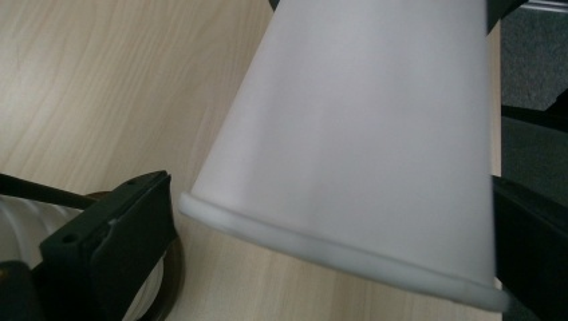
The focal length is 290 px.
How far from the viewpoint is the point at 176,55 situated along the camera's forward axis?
250 mm

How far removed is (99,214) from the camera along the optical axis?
0.208ft

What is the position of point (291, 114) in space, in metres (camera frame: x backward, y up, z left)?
(-0.070, 0.011, -0.002)

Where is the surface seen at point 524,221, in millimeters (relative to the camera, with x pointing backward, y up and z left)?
(-64, -14, -54)

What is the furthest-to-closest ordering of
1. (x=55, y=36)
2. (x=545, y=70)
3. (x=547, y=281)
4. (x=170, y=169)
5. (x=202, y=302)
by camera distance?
(x=545, y=70), (x=55, y=36), (x=170, y=169), (x=202, y=302), (x=547, y=281)

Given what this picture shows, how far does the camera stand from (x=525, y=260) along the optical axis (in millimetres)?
64

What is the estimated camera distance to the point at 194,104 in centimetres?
23.5

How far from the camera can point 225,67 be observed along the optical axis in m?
0.25

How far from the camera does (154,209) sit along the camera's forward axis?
0.254 feet

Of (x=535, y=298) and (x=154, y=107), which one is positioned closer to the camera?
(x=535, y=298)

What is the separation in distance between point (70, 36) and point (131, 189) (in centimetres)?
26.4

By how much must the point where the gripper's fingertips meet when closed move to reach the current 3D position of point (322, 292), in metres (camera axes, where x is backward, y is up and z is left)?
(-0.079, -0.081, -0.015)

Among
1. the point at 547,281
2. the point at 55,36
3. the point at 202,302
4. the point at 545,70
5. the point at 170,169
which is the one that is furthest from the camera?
the point at 545,70

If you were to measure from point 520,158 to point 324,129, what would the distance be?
1.035ft

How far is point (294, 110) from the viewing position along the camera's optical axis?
0.07m

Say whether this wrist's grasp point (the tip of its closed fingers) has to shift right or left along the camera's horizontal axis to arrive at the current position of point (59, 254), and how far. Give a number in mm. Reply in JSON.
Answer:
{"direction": "left", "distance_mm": 52}

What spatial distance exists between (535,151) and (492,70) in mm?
112

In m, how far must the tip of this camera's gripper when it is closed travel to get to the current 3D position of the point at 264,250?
0.11

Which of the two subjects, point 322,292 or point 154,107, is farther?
point 154,107

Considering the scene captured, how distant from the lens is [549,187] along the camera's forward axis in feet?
0.91

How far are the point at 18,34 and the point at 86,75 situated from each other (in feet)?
0.26

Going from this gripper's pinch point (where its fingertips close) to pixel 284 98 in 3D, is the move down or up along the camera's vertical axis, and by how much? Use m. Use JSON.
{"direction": "up", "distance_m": 0.022}

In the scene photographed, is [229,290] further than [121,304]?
Yes

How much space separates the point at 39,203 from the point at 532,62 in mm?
1284

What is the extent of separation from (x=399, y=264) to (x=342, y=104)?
0.04 m

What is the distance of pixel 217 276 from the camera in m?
0.20

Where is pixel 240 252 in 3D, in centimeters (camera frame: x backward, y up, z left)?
(-20.0, -6.4, 2.9)
